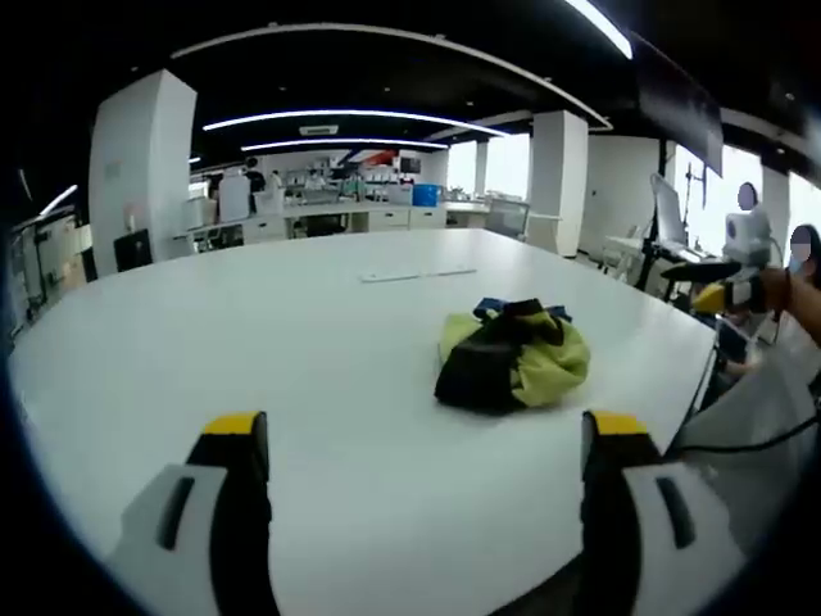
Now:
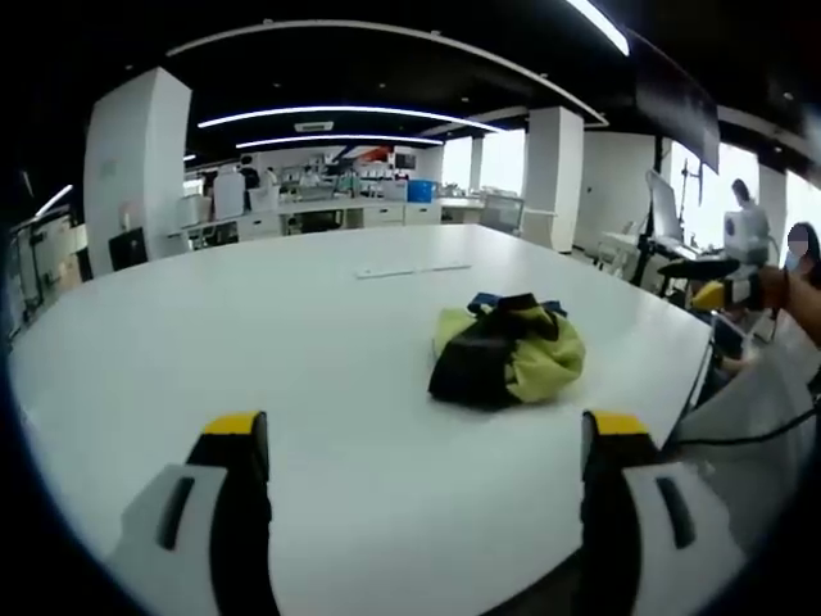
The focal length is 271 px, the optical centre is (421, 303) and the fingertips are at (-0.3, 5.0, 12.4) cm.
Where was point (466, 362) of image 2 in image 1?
[471, 367]
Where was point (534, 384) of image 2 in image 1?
[538, 388]
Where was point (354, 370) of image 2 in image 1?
[359, 373]
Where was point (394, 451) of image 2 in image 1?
[399, 455]
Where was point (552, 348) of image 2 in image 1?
[557, 353]
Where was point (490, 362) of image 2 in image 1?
[496, 367]
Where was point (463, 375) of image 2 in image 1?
[468, 379]
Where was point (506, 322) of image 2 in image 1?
[511, 328]
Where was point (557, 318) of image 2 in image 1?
[562, 324]
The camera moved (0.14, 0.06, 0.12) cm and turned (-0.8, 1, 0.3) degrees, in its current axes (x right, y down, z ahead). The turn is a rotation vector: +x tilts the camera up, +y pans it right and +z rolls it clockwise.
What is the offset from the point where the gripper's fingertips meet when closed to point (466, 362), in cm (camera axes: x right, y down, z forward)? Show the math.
Match in image 1: (471, 367)
Lens distortion: small
With the camera's turn undone = (471, 367) rotated by (0.8, -1, -0.3) degrees = (466, 363)
Disparity in y = 363 - 362 = 1 px, too small to triangulate
Depth ≈ 26.4 cm
Right of the camera ≈ 4.5 cm
Down from the camera ≈ 5.9 cm
Offset = (right, down, depth) - fingertips = (4.5, 5.9, 26.4) - (-0.3, 5.0, 12.4) = (4.8, 0.9, 14.0) cm
Between the fingers? no
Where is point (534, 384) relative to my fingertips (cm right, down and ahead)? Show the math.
Match in image 1: (538, 388)
Lens distortion: small
With the camera's turn undone = (538, 388) rotated by (0.8, -1, -0.3) degrees = (532, 383)
Disparity in x = 532 - 534 = -2 px, too small to triangulate
Depth ≈ 25.4 cm
Right of the camera ≈ 11.7 cm
Down from the camera ≈ 8.4 cm
Offset = (right, down, depth) - fingertips = (11.7, 8.4, 25.4) - (-0.3, 5.0, 12.4) = (12.0, 3.4, 13.0) cm
Between the fingers? no
